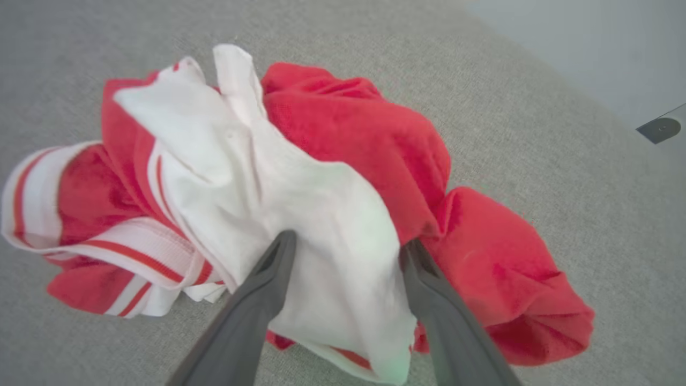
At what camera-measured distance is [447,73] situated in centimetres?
20.8

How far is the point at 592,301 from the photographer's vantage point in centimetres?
16.4

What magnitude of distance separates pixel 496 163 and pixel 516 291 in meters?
0.112

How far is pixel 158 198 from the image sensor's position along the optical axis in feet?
0.284

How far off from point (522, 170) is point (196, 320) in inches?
8.98

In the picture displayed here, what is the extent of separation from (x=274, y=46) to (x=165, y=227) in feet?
0.498

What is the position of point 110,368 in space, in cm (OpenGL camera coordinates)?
(-12.3, -9.3, -13.3)

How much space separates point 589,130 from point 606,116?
0.039 m

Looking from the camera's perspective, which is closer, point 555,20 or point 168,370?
point 168,370

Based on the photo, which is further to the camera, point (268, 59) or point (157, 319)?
point (268, 59)

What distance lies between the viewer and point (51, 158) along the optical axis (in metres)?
0.093

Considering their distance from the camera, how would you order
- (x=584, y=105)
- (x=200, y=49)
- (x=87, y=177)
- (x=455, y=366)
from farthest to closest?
1. (x=584, y=105)
2. (x=200, y=49)
3. (x=87, y=177)
4. (x=455, y=366)

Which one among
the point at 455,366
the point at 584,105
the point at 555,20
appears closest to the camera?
the point at 455,366

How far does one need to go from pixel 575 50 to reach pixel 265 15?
1.449 feet

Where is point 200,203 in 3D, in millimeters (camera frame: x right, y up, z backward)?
(-45, -3, -83)

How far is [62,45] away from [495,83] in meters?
0.329

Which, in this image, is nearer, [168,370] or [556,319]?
[556,319]

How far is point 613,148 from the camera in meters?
0.215

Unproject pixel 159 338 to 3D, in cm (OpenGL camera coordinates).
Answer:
(-9.7, -7.7, -13.7)

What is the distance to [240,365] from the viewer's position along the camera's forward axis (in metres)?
0.063

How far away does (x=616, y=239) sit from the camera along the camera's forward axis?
183mm

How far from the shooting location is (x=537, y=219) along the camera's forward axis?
0.577 ft

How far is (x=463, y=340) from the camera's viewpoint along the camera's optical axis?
0.206 feet
